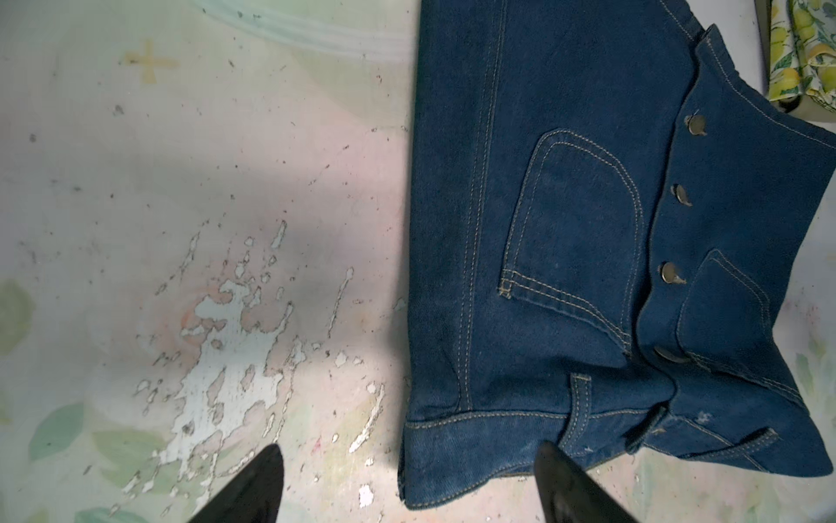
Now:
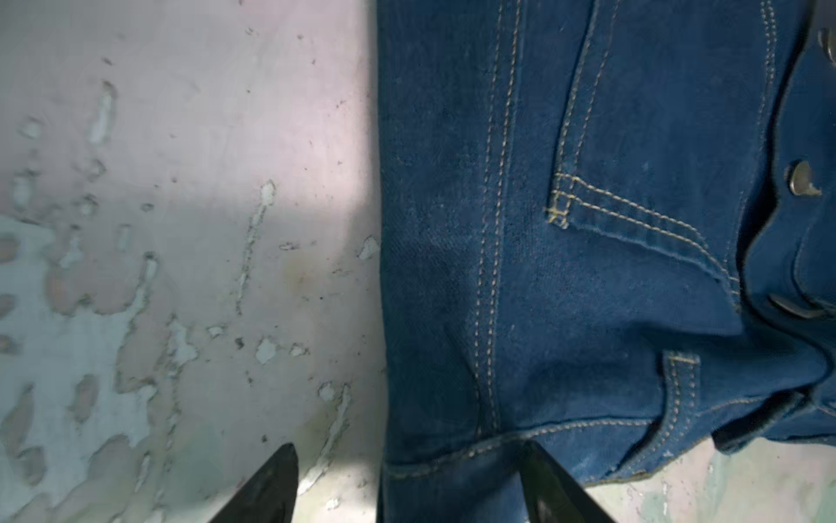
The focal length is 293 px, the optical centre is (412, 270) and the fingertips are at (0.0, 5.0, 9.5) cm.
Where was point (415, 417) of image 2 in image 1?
[425, 395]
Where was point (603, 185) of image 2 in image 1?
[531, 276]
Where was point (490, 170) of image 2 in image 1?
[466, 267]
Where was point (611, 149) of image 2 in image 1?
[534, 256]
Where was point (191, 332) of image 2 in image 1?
[304, 345]
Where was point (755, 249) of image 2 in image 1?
[642, 316]
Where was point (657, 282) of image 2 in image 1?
[566, 332]
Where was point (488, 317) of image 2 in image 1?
[465, 345]
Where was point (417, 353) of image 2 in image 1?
[426, 362]
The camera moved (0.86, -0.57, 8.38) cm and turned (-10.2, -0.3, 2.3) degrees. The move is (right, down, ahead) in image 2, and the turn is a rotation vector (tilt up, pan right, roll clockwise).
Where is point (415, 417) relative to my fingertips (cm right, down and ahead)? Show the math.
In image 1: (425, 395)
Lens distortion: small
With the camera's turn undone = (425, 395) rotated by (10.2, 0.3, -2.3) degrees = (429, 337)
Shift in y = 337 - 417 = -80 px
Pixels from centre = 337 - 270 = 67 px
Depth = (focal length * move down - pixels from centre * move ahead) / shift = (293 * (-0.57) - 67 * 8.38) / (-80) = (-167.01 - 561.46) / (-80) = -728.47 / (-80) = 9.1 cm
Right of the camera: about 0.1 cm
Down from the camera: about 4.2 cm
From the fingertips = (right, down, depth) - fingertips = (0.1, 4.2, 9.1) - (0.0, 5.0, 9.5) = (0.1, -0.8, -0.4) cm
Between the fingers? yes
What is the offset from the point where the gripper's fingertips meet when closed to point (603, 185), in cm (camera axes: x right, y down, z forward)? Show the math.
In image 1: (531, 276)
Lens distortion: small
With the camera's turn undone = (531, 276) rotated by (10.2, 0.3, -2.3) degrees = (534, 218)
Shift in x = 534 - 603 = -69 px
Pixels from centre = 534 - 412 = 122 px
Depth = (focal length * move right - pixels from centre * move ahead) / shift = (293 * 0.86 - 122 * 8.38) / (-69) = (251.98 - 1022.36) / (-69) = -770.38 / (-69) = 11.2 cm
Right of the camera: about 7.4 cm
Down from the camera: about -3.0 cm
From the fingertips = (right, down, depth) - fingertips = (7.4, -3.0, 11.2) - (0.0, 5.0, 9.5) = (7.4, -8.0, 1.7) cm
Between the fingers? no
